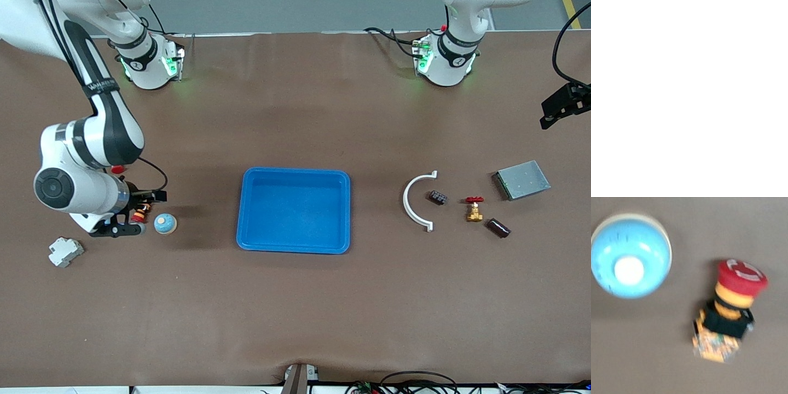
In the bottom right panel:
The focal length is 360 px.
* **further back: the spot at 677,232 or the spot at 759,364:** The spot at 759,364
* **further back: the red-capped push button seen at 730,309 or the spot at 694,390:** The spot at 694,390
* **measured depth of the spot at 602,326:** 30.2 cm
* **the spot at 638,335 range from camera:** 31.0 cm
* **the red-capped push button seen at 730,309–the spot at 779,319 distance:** 6.1 cm
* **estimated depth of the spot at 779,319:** 31.9 cm
